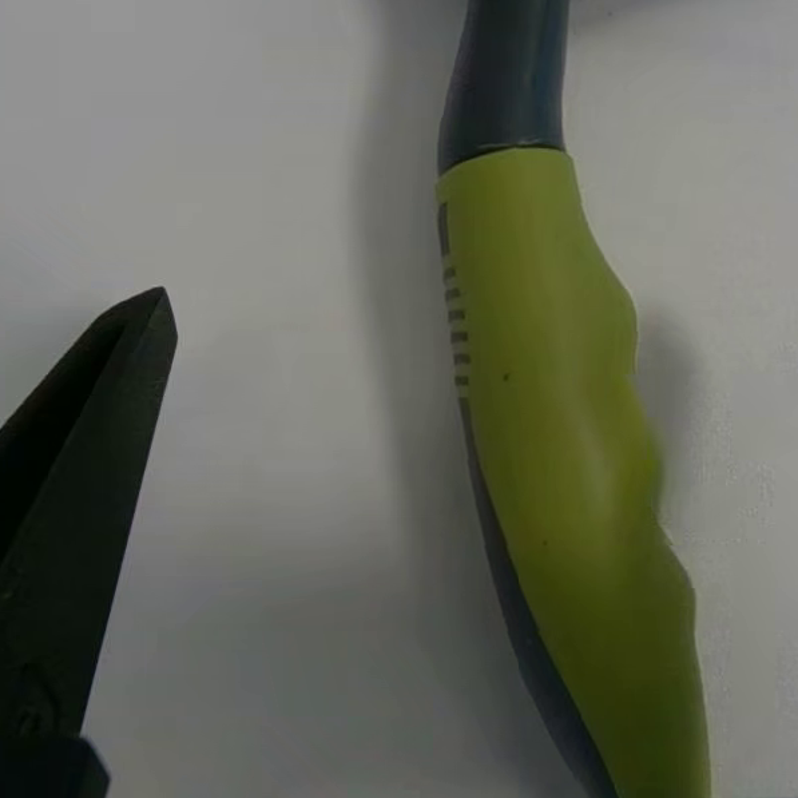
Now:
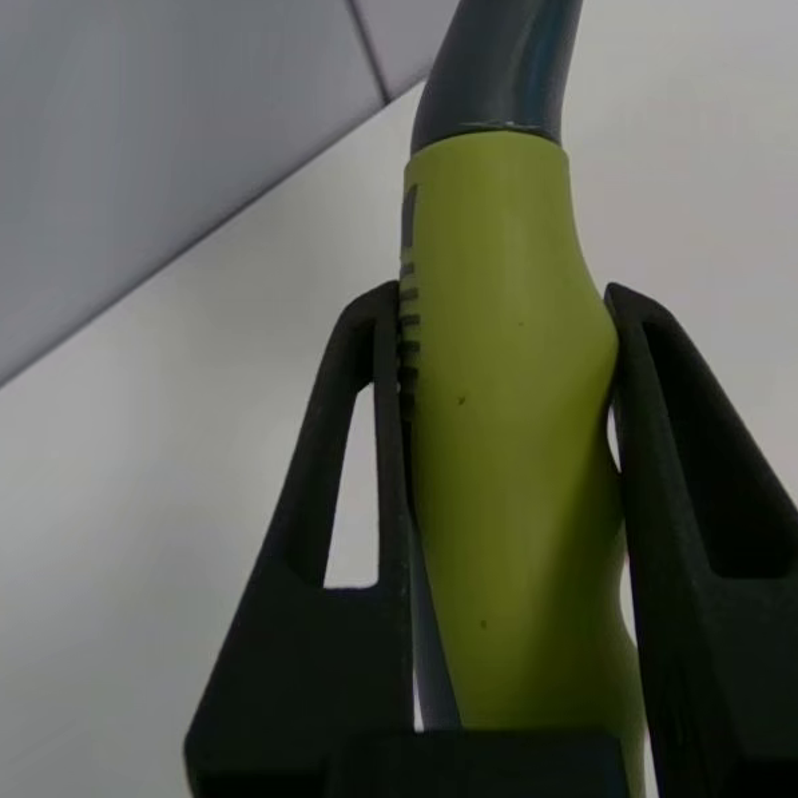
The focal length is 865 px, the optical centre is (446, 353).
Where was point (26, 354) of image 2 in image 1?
out of view
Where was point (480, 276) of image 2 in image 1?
moved
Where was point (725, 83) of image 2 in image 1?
out of view
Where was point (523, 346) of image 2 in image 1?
moved
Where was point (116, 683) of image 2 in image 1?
out of view
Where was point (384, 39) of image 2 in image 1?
out of view
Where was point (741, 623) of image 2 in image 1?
on the gripper
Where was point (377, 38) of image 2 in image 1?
out of view
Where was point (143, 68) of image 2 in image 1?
out of view
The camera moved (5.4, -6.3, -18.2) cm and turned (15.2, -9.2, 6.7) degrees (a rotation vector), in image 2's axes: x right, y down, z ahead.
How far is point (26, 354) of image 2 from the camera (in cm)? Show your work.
In image 1: out of view, so can't triangulate
Depth by eye ≈ 40.1 cm
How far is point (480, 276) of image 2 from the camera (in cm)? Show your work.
In image 1: it moved, so can't triangulate
Depth by eye ≈ 9.1 cm
